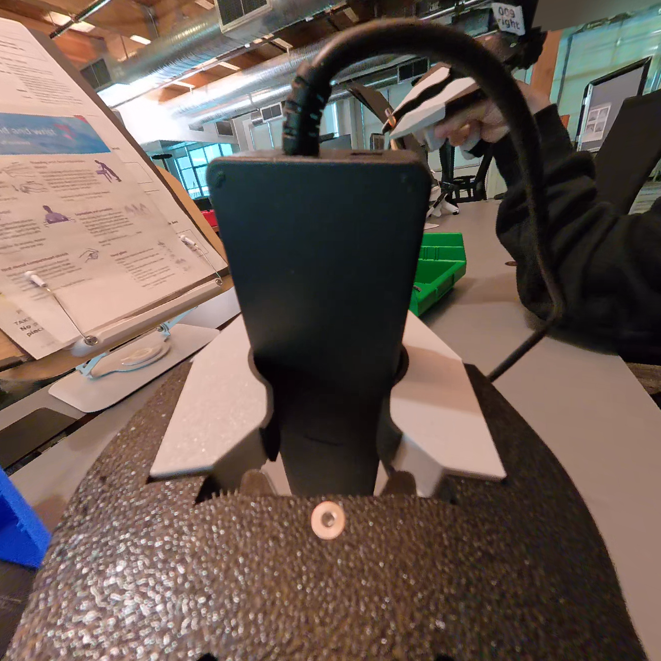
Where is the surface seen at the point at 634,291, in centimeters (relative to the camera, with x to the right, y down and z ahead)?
(31.4, -4.0, 28.7)

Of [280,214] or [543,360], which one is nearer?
[280,214]

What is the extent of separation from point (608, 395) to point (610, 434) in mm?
53

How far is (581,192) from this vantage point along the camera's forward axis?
0.327 meters

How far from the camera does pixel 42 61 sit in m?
0.397

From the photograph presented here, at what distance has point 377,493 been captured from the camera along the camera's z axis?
0.216 metres

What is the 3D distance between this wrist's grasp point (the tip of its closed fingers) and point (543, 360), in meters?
0.307

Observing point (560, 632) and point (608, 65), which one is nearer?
point (560, 632)

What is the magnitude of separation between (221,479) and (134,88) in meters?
6.261

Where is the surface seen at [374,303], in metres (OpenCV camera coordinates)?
(0.011, -0.007, 0.068)

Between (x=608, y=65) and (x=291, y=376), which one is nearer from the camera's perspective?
(x=291, y=376)

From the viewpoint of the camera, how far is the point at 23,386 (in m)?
0.535

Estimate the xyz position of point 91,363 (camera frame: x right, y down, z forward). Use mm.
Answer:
(-338, 47, 392)

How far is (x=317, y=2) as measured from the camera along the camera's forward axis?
2904 mm

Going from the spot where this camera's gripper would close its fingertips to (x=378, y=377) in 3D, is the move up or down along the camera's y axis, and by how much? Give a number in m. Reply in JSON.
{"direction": "down", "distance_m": 0.028}

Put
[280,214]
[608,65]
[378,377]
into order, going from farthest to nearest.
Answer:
[608,65]
[378,377]
[280,214]

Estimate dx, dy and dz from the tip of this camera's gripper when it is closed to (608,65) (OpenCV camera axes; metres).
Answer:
(4.489, -4.264, 4.320)

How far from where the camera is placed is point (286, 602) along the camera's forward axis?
41 mm

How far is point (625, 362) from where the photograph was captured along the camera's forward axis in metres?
0.326

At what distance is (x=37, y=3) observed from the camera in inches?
117.86

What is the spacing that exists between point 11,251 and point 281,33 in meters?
6.092

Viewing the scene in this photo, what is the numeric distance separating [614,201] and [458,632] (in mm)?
1421

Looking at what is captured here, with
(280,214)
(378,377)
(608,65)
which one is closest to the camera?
(280,214)

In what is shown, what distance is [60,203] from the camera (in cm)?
33.7

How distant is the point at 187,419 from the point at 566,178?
46.7 centimetres

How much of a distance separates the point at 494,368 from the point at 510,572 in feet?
1.041

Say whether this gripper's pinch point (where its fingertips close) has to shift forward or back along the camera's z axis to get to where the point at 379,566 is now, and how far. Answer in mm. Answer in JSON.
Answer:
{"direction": "back", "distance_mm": 108}
